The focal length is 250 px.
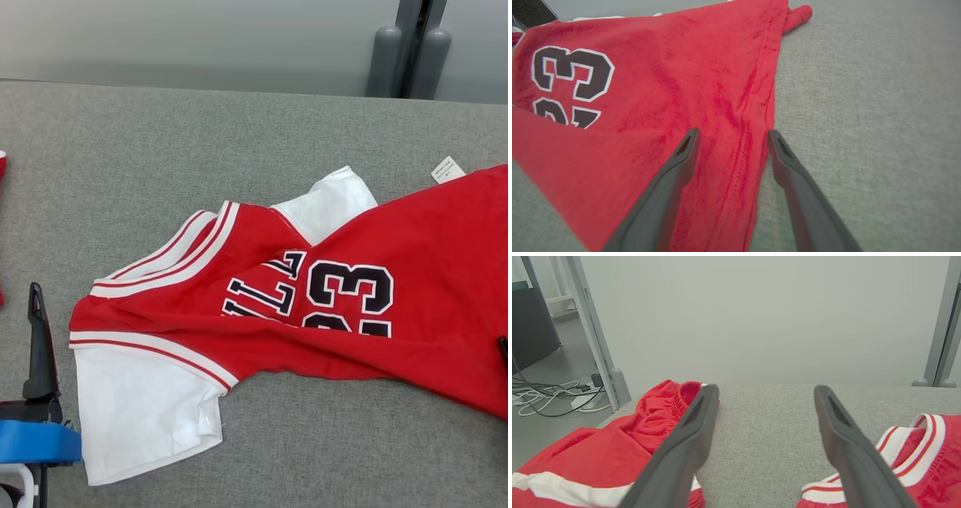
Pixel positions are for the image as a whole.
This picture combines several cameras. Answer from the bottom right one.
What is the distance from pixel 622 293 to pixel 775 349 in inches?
19.07

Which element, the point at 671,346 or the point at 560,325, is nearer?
the point at 671,346

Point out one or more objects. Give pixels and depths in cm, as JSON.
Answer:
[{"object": "grey fabric-covered worktop", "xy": [763, 428], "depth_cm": 32.0}]

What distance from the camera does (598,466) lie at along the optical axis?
25.9cm

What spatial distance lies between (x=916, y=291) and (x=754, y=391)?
0.466 meters

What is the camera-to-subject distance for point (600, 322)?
87.2cm

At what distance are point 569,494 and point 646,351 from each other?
0.661 metres

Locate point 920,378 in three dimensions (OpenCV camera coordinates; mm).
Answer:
(502, -9, 615)

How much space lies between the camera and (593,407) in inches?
48.30

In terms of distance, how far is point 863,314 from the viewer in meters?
0.590

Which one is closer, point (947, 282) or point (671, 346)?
point (947, 282)

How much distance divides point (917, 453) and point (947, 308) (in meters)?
0.525

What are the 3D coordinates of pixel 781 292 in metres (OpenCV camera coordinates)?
(0.117, -0.232, 0.634)

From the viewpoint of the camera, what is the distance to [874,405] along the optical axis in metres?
0.334

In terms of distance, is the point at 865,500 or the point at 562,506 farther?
the point at 562,506

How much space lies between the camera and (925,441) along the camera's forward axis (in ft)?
0.680

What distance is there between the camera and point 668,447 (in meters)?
0.077

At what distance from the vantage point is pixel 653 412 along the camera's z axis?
1.083ft
